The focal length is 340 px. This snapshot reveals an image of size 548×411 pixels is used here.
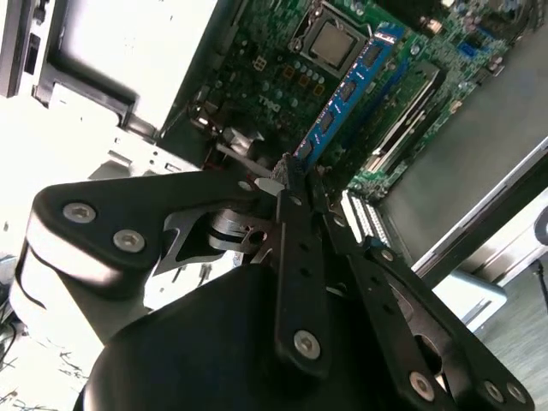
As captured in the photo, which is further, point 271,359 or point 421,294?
point 421,294

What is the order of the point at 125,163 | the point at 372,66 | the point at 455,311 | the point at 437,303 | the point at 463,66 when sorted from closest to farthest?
the point at 437,303 < the point at 372,66 < the point at 463,66 < the point at 125,163 < the point at 455,311

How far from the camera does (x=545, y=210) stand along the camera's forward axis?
44.3 cm

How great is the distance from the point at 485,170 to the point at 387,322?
0.902ft

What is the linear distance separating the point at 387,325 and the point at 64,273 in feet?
0.24

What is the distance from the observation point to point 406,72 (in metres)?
0.33

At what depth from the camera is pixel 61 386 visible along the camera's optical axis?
1.91 m

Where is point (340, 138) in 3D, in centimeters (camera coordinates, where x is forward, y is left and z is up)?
(38.7, -7.7, 7.4)

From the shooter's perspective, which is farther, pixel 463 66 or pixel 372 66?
pixel 463 66

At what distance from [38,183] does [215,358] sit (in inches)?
19.15

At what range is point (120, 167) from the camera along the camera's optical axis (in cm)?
42.9

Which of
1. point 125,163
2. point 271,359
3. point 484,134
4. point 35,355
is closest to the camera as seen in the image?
point 271,359

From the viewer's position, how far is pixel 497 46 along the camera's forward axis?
0.33 meters

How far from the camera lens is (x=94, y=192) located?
8.3 centimetres

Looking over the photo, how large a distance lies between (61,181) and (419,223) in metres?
0.44

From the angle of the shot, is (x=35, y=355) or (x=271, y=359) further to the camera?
(x=35, y=355)

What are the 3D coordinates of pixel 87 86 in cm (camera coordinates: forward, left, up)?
(22.0, 12.1, 7.6)

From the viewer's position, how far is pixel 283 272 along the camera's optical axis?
0.08 meters

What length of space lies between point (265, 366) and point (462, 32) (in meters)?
0.38

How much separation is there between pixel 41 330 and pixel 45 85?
0.631ft

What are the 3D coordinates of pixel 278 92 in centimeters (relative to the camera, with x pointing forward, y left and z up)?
(35.7, -0.6, 11.6)

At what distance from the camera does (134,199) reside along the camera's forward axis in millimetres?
88

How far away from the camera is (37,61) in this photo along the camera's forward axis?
0.690ft
